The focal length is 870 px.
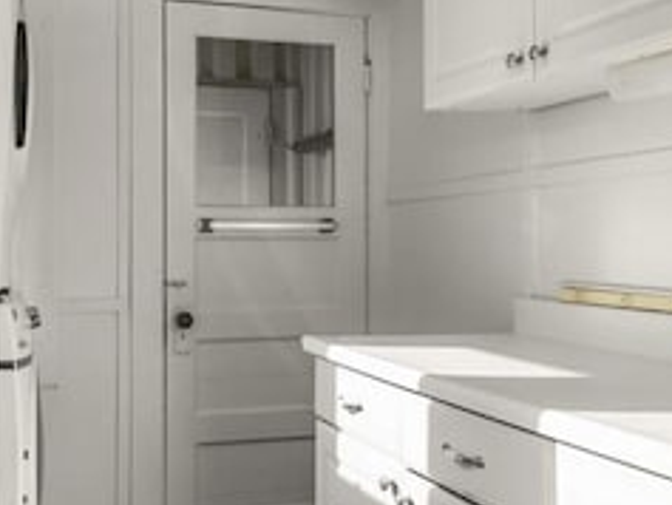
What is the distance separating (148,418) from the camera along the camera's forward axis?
2.95 metres

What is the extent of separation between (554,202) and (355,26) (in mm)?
1183

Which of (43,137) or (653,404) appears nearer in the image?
(653,404)

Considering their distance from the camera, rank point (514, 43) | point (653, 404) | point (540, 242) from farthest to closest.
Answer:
point (540, 242)
point (514, 43)
point (653, 404)

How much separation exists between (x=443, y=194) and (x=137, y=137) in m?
1.03

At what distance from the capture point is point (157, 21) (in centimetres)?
292

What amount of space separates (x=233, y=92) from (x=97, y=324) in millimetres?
952

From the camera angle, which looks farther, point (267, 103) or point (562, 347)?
point (267, 103)

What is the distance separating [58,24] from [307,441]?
171 centimetres

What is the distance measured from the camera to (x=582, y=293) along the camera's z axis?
7.38 feet

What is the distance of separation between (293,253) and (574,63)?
1.49 meters

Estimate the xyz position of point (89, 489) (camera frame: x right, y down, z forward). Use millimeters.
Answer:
(-834, 798, 2859)

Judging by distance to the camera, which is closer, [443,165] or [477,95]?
[477,95]

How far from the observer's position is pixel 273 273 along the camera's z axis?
10.3 ft

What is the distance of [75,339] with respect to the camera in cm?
283

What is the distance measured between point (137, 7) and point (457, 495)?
78.6 inches

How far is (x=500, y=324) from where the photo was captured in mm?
2649

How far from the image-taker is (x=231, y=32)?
3049 millimetres

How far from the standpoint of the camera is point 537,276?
8.13ft

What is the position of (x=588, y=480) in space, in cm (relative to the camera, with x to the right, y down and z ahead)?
(35, 32, 134)

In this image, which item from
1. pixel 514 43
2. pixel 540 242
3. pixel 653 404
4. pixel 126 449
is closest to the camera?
pixel 653 404

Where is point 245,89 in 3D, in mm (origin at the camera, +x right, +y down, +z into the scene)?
(-332, -582, 3096)

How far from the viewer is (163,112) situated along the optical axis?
9.65 feet
